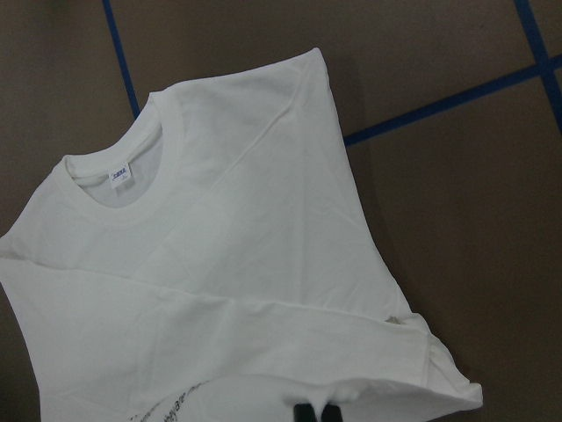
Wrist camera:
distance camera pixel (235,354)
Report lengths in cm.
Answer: 43.1 centimetres
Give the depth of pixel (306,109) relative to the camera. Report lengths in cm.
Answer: 39.9 centimetres
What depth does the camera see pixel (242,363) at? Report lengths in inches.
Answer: 16.9 inches
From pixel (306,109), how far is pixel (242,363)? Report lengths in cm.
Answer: 27.0 centimetres
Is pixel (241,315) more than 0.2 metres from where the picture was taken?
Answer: Yes
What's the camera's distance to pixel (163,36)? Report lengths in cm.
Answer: 46.1 centimetres
